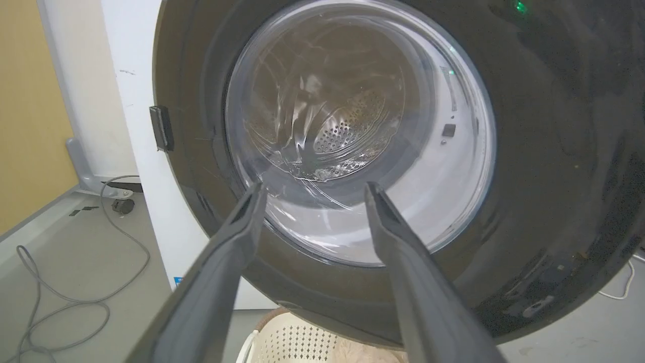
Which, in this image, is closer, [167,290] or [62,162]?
[167,290]

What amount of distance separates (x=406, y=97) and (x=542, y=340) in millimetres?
713

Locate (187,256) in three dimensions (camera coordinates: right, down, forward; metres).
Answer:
(-0.261, 0.160, 0.481)

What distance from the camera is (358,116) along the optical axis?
1.350 feet

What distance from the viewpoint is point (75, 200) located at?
0.889 metres

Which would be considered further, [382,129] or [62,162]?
[62,162]

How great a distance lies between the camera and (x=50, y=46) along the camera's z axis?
2.274 feet

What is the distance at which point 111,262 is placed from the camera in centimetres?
69.1

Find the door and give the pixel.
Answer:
(555, 125)

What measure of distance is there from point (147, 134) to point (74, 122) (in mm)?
770

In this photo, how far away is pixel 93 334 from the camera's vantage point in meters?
0.517

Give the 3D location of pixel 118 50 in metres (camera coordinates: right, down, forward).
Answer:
(-0.260, -0.162, 0.306)

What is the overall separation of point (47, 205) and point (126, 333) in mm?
572

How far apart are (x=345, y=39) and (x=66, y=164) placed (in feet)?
3.382

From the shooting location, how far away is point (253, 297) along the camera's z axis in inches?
21.75

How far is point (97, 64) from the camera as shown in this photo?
750mm

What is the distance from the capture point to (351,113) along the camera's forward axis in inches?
16.05

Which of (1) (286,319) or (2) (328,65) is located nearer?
(2) (328,65)
